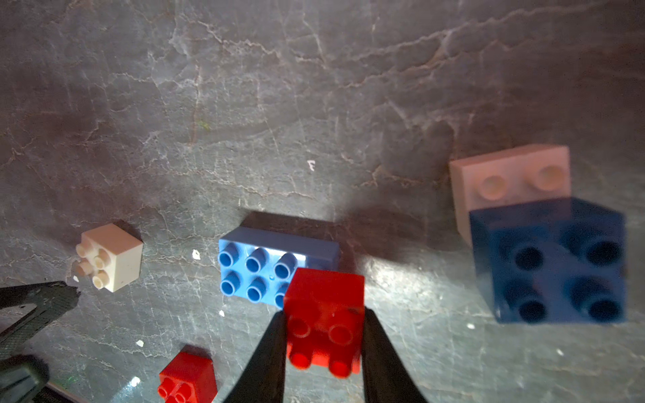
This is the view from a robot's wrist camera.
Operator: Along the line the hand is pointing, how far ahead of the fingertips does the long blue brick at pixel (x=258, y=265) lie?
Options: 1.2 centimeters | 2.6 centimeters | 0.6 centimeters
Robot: 2.6 centimeters
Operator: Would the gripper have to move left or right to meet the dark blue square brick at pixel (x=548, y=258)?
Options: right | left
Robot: right
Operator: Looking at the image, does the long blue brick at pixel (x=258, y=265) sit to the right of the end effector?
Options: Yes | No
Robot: No
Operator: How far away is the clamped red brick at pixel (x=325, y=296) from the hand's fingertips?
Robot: 1.5 centimeters
